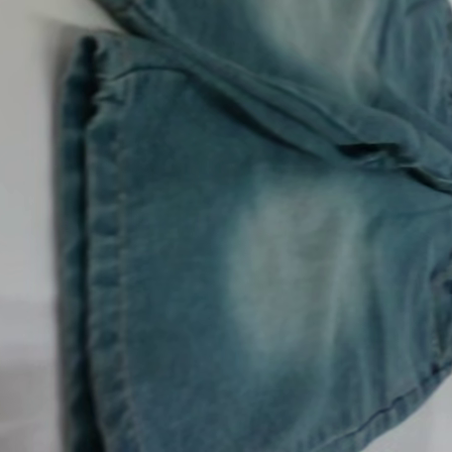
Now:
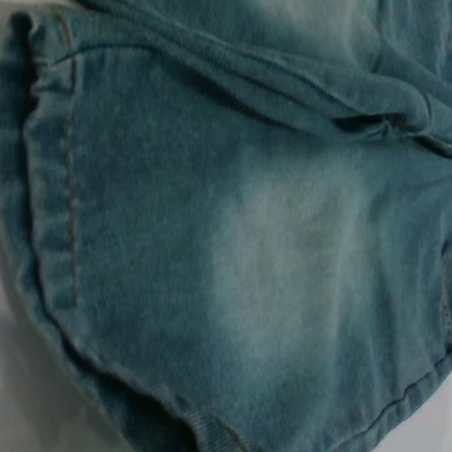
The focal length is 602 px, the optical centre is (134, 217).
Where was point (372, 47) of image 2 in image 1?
[372, 85]
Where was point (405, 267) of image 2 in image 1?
[396, 287]
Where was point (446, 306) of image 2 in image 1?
[433, 329]
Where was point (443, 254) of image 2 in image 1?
[432, 280]
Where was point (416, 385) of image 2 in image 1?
[403, 398]
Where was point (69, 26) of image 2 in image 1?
[125, 50]
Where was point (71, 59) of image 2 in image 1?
[125, 77]
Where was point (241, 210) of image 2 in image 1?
[254, 218]
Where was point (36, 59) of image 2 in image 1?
[98, 75]
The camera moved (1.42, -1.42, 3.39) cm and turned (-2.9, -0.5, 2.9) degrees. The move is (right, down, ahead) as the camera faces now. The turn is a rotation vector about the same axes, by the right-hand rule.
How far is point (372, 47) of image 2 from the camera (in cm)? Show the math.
Match in image 1: (372, 85)
Lens distortion: small
Corrected for the turn = (372, 85) rotated by (2.9, 0.5, -2.9) degrees = (373, 40)
Shift in y = 40 - 47 = -7 px, too small to triangulate
Estimated depth ≈ 36.3 cm
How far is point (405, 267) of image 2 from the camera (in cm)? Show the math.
Match in image 1: (396, 287)
Lens distortion: small
Corrected for the turn = (396, 287) rotated by (2.9, 0.5, -2.9) degrees = (404, 243)
Shift in y = 243 - 267 = -24 px
Pixels from centre = 243 - 217 = 26 px
Depth = (focal length × move down - pixels from centre × move ahead) / shift = (602 × (-1.42) - 26 × 3.39) / (-24) = (-854.84 - 88.14) / (-24) = -942.98 / (-24) = 39.3 cm
